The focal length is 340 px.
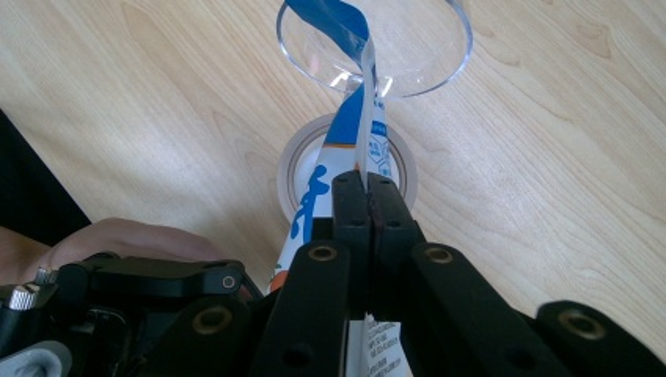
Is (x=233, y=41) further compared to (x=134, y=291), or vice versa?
(x=233, y=41)

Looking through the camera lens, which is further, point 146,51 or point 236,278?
point 146,51

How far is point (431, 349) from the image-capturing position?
0.063 m

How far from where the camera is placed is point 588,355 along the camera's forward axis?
51 millimetres

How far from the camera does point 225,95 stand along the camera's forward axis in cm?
28.9

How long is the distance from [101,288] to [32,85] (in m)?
0.271

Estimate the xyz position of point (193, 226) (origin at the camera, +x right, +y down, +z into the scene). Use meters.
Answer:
(-0.116, 0.032, 0.285)

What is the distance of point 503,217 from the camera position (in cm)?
28.1

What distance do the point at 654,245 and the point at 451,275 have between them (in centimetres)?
32.1

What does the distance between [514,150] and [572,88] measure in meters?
0.073

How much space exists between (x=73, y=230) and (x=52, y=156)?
0.216 ft

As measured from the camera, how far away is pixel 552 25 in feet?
0.946

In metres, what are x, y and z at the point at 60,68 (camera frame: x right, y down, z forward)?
(-0.235, -0.104, 0.293)

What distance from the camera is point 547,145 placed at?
0.930 feet

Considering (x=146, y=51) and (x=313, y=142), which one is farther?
(x=146, y=51)

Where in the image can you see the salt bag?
(363, 137)

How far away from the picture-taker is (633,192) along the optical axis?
281 mm

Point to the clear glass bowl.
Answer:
(379, 40)

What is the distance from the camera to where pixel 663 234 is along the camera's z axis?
27.9 cm
